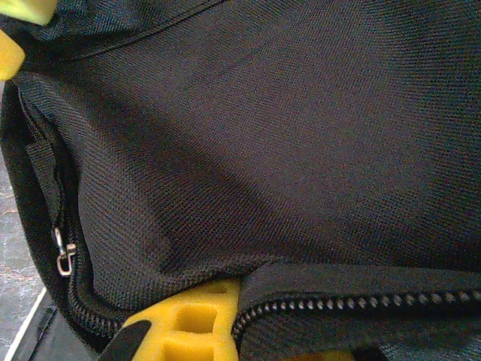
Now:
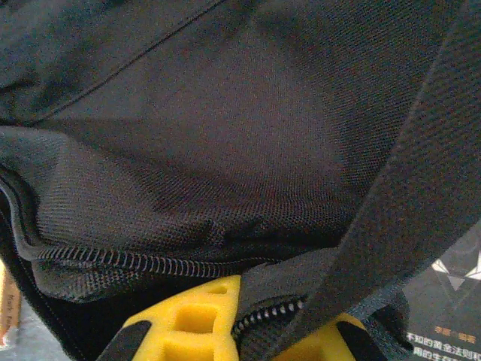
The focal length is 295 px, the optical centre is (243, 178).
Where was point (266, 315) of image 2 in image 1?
on the gripper
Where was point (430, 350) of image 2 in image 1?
out of view
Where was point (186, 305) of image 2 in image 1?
on the gripper
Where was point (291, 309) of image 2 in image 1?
on the gripper
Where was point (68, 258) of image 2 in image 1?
moved
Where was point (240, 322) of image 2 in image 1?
on the gripper
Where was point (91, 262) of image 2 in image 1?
moved
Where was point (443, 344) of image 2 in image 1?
out of view
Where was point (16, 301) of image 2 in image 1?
out of view
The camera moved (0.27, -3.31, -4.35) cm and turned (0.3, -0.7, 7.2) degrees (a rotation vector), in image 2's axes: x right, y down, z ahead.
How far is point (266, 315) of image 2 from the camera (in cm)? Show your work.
In image 1: it moves with the camera, so can't triangulate
Depth ≈ 6.3 cm
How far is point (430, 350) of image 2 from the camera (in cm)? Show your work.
In image 1: out of view, so can't triangulate
Depth ≈ 15.4 cm
